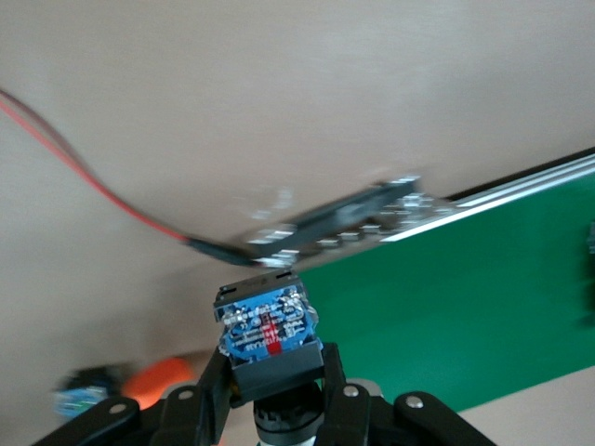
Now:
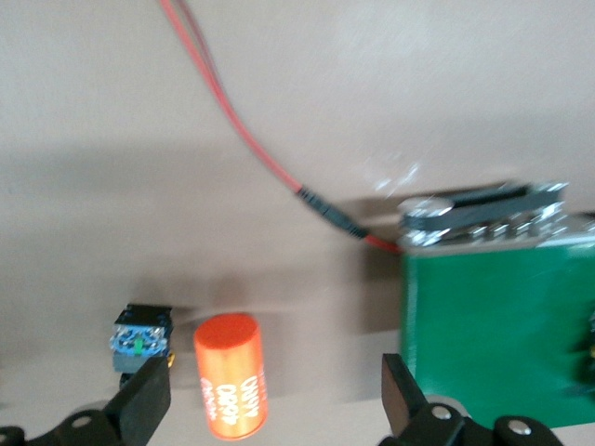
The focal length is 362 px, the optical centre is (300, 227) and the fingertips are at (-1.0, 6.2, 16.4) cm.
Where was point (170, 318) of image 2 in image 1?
[109, 376]
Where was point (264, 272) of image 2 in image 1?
[181, 316]
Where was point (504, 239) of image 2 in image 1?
[355, 243]
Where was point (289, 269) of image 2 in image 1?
[202, 308]
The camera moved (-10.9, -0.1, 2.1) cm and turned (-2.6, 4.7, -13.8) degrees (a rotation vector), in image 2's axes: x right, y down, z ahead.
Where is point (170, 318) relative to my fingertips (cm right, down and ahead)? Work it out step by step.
Same point in image 1: (109, 376)
Lens distortion: small
Without the rotation = (109, 376) rotated by (2.6, -4.7, 13.8) degrees = (43, 310)
Disparity in x = 43 - 170 = -127 px
Pixels from centre = 43 - 300 = -257 px
Depth = (focal length * move right - pixels from centre * move ahead) / disparity = (362 * (-10.9) - (-257) * 2.1) / (-127) = (-3945.8 - (-539.7)) / (-127) = -3406.1 / (-127) = 26.8 cm
Right of the camera = (x - centre x) * depth / focal length = (170 - 300) * 26.8 / 362 = -9.6 cm
Down from the camera = (y - centre y) * depth / focal length = (318 - 227) * 26.8 / 362 = 6.7 cm
Offset = (right, down, depth) - fingertips = (-9.6, 6.7, 26.8) - (-1.0, 6.2, 16.4) = (-8.6, 0.5, 10.4) cm
Would closing now pinch that exact spot? no
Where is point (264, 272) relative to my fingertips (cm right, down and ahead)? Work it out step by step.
Same point in image 1: (181, 316)
Lens distortion: small
Without the rotation = (181, 316) rotated by (2.6, -4.7, 13.8) degrees = (132, 266)
Disparity in x = 132 - 264 = -132 px
Pixels from centre = 132 - 300 = -168 px
Depth = (focal length * move right - pixels from centre * move ahead) / disparity = (362 * (-10.9) - (-168) * 2.1) / (-132) = (-3945.8 - (-352.8)) / (-132) = -3593 / (-132) = 27.2 cm
Right of the camera = (x - centre x) * depth / focal length = (264 - 300) * 27.2 / 362 = -2.7 cm
Down from the camera = (y - centre y) * depth / focal length = (272 - 227) * 27.2 / 362 = 3.4 cm
Offset = (right, down, depth) - fingertips = (-2.7, 3.4, 27.2) - (-1.0, 6.2, 16.4) = (-1.7, -2.8, 10.8) cm
Would closing now pinch that exact spot? no
